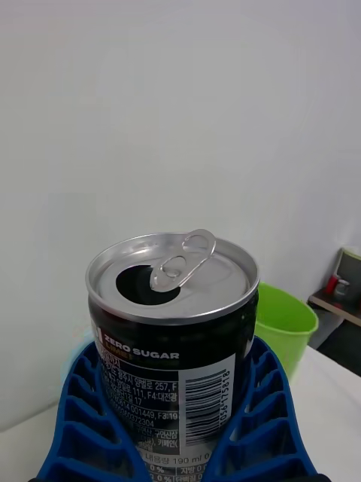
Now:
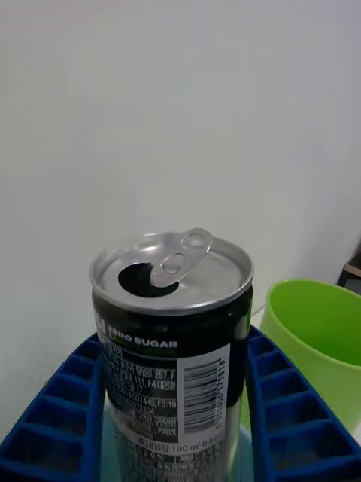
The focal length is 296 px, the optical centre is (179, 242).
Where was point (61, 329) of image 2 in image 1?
[78, 294]
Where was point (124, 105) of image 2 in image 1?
[138, 151]
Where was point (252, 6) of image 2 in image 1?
[223, 96]
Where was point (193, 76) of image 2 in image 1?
[182, 136]
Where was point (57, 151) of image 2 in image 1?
[96, 174]
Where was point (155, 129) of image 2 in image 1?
[155, 166]
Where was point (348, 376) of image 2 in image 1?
[274, 340]
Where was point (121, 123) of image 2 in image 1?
[135, 161]
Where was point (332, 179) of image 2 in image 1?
[290, 216]
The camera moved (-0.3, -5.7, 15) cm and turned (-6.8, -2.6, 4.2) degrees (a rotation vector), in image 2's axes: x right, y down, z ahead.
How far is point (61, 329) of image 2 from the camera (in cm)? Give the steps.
Same point in image 1: (78, 294)
Lens distortion: small
With the camera's turn undone = (78, 294) rotated by (6.8, 2.6, -4.2) degrees = (97, 264)
Disparity in y = 264 - 329 = -65 px
Pixels from centre = 264 - 242 = 22 px
Depth = (focal length * move down - pixels from centre * move ahead) / disparity = (296 * (-5.7) - 22 * 15) / (-65) = (-1687.2 - 330) / (-65) = -2017.2 / (-65) = 31.0 cm
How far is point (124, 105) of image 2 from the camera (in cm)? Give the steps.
Same point in image 1: (138, 151)
Lens distortion: small
With the camera's turn undone = (138, 151) rotated by (6.8, 2.6, -4.2) degrees = (142, 115)
Disparity in x = 142 - 124 = 18 px
Pixels from centre = 142 - 179 = -37 px
Depth = (focal length * move right - pixels from centre * move ahead) / disparity = (296 * (-0.3) - (-37) * 15) / 18 = (-88.8 - (-555)) / 18 = 466.2 / 18 = 25.9 cm
